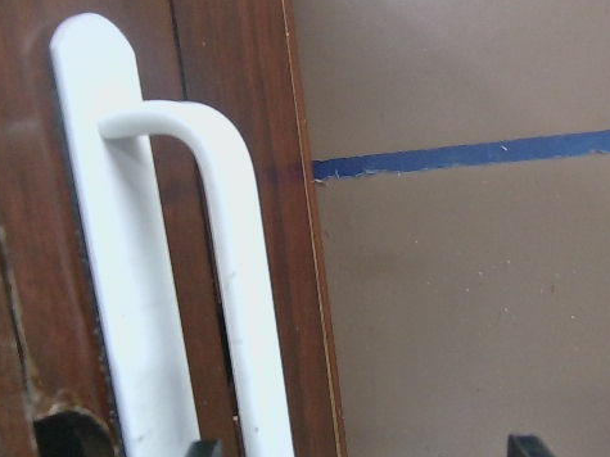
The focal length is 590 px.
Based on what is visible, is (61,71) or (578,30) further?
(578,30)

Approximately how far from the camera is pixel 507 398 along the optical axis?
11.06 inches

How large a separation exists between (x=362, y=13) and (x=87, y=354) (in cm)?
20.4

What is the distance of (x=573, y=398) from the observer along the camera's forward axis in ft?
0.889

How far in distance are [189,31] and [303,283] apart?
0.124m

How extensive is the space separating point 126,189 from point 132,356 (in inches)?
1.55

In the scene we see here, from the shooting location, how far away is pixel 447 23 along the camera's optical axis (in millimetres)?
263

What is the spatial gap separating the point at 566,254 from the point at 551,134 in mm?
54

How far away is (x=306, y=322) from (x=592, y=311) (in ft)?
0.422

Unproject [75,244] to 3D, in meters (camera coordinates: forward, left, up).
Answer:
(0.133, 0.051, -0.004)

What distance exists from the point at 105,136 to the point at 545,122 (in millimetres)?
194

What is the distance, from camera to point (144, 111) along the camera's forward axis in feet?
0.436

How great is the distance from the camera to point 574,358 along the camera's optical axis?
268 millimetres

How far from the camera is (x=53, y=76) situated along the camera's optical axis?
131 millimetres

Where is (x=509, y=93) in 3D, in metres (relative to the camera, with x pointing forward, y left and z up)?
(0.259, -0.090, 0.059)

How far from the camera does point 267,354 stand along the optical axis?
0.451 ft

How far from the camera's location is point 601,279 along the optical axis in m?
0.259

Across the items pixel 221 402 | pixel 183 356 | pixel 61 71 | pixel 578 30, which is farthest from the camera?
pixel 578 30

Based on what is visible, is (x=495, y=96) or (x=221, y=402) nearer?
(x=221, y=402)

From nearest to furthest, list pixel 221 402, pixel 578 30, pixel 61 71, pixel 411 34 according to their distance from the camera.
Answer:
pixel 61 71 → pixel 221 402 → pixel 578 30 → pixel 411 34

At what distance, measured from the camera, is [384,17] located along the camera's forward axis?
0.271m

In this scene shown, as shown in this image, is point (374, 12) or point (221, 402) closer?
point (221, 402)

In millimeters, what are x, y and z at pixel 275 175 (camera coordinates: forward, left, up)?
(246, 12, 22)
